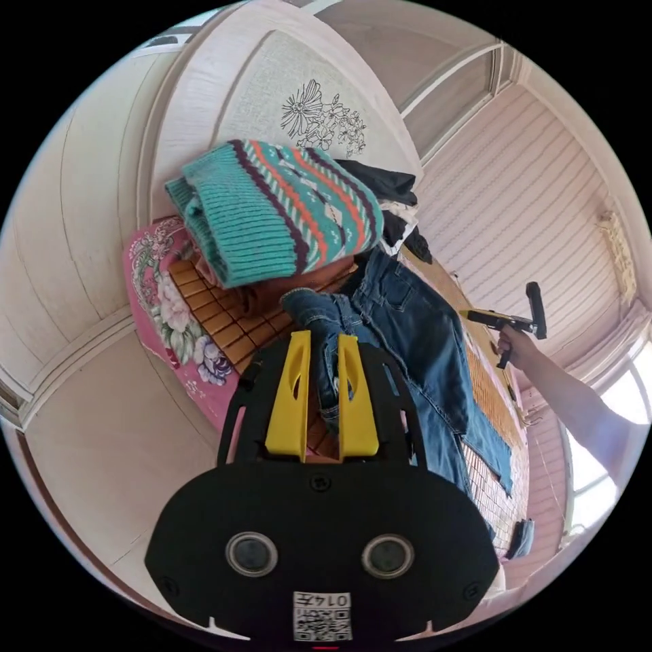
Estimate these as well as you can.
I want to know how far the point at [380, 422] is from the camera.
Roughly 7.0 centimetres.
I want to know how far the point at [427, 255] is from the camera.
Roughly 138.1 centimetres.
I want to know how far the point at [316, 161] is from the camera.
Roughly 30.5 centimetres.
